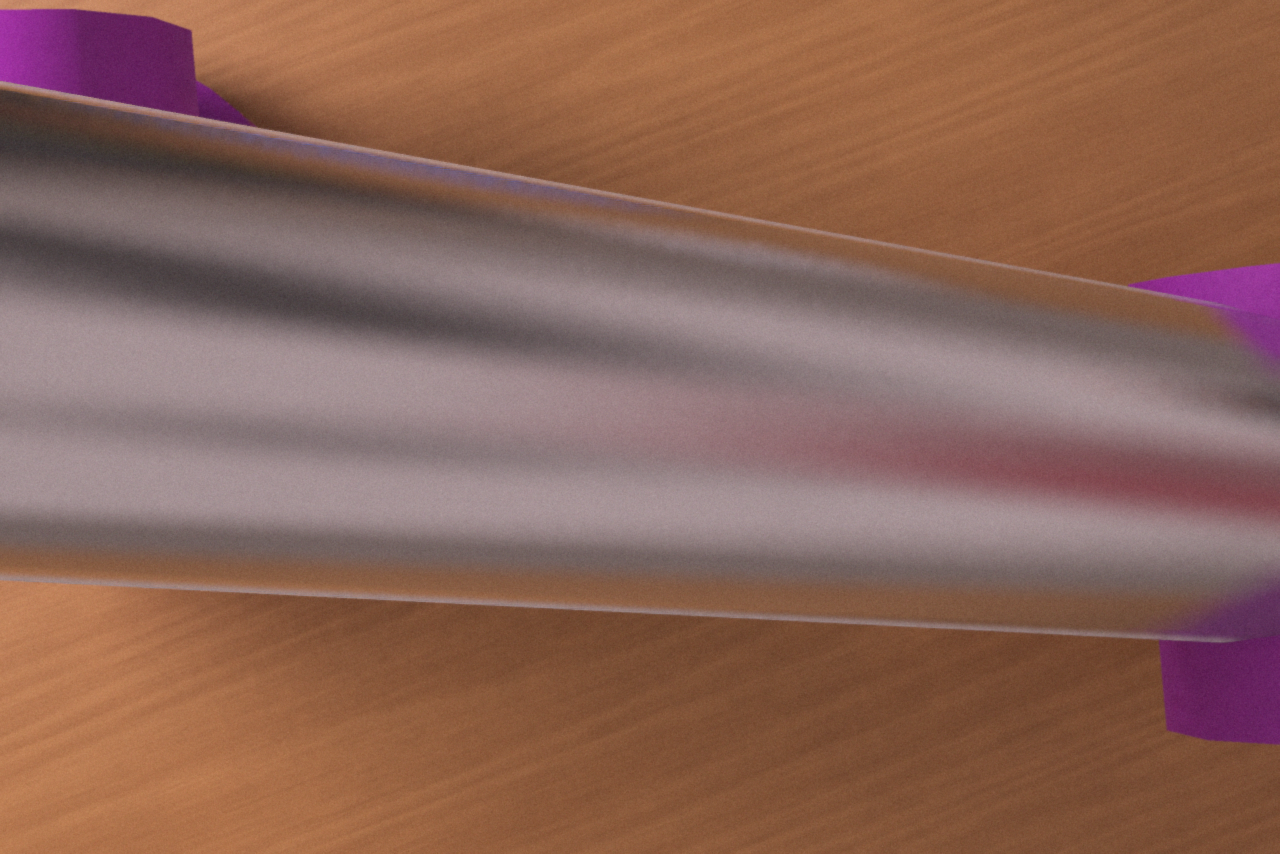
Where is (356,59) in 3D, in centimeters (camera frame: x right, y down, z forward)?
(-7.3, -9.4, 61.7)

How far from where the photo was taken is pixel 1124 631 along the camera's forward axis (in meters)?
0.467

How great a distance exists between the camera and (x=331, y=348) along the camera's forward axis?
32.9cm

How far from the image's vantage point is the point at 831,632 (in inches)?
24.28

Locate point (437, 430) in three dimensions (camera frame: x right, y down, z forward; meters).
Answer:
(-0.029, 0.001, 0.340)

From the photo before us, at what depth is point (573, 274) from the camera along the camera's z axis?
14.11 inches

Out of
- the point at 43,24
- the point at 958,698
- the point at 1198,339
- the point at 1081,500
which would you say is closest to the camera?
the point at 1081,500

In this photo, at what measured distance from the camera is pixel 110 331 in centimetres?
30.9

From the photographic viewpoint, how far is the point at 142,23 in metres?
0.503

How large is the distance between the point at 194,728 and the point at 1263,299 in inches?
11.53

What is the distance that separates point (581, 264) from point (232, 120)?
9.68 inches

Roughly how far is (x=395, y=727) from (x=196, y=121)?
299 millimetres

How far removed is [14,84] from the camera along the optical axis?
1.094 ft

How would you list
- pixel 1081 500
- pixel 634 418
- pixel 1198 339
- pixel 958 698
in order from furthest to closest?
pixel 958 698 → pixel 1198 339 → pixel 1081 500 → pixel 634 418

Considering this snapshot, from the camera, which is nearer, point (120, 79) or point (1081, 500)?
point (1081, 500)

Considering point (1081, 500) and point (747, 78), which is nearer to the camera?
point (1081, 500)

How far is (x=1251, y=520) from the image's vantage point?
44.9 cm

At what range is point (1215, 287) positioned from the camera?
493 mm

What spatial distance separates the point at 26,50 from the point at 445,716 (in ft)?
0.699

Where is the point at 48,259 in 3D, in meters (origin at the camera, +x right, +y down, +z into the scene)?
(-0.075, -0.021, 0.304)

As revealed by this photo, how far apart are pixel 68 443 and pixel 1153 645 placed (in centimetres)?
37.3

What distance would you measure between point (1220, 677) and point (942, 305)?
0.135 metres

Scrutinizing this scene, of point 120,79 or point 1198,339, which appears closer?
point 1198,339
